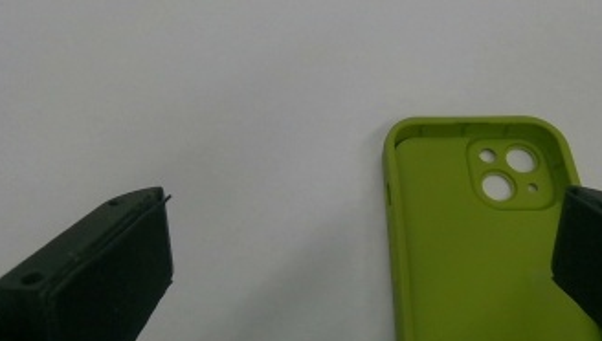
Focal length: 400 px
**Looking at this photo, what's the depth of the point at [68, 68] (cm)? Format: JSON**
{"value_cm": 21.0}

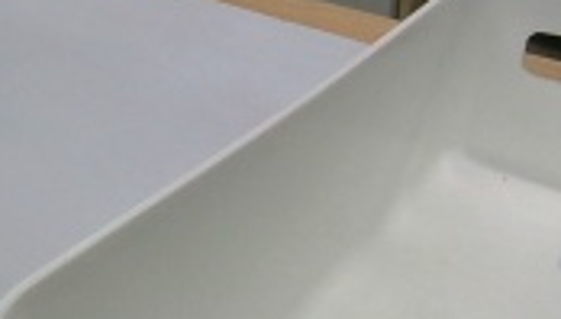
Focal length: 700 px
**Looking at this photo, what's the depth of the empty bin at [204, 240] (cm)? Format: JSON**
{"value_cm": 20.2}

